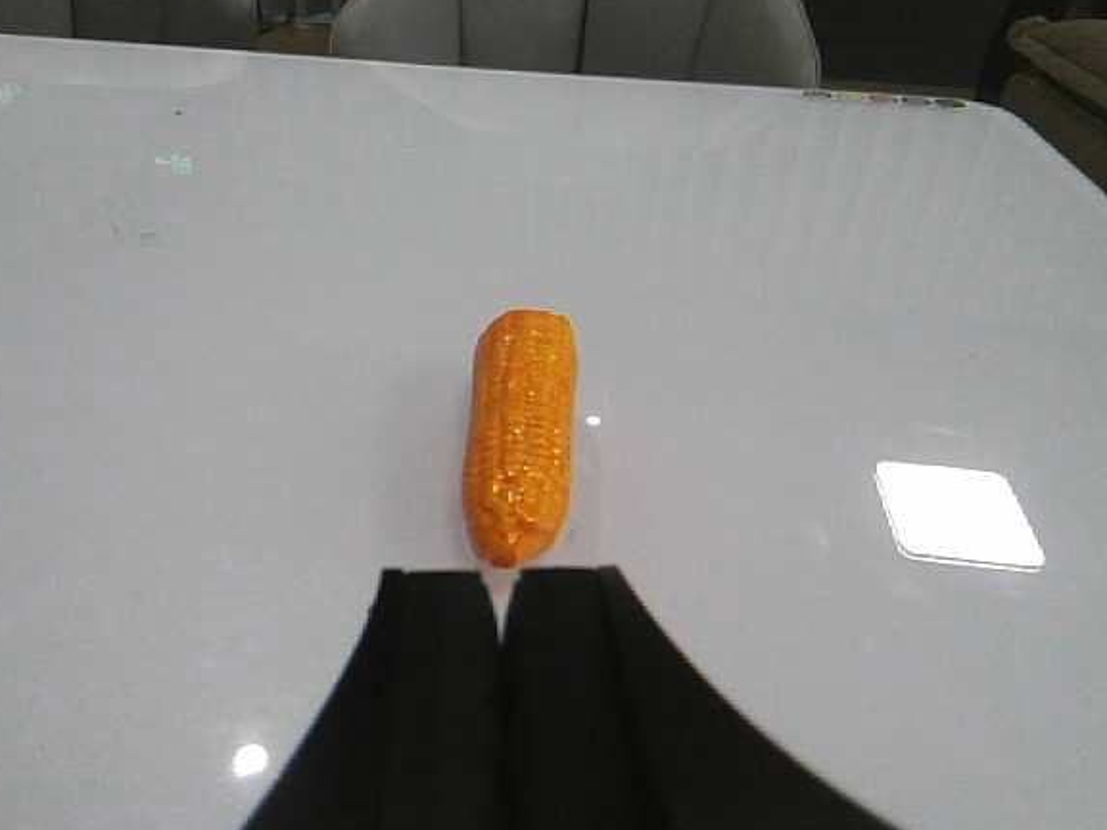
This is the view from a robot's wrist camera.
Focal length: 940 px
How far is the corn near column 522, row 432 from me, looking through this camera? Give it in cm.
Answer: About 33.7 centimetres.
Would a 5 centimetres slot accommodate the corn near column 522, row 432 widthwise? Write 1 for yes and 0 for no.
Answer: 1
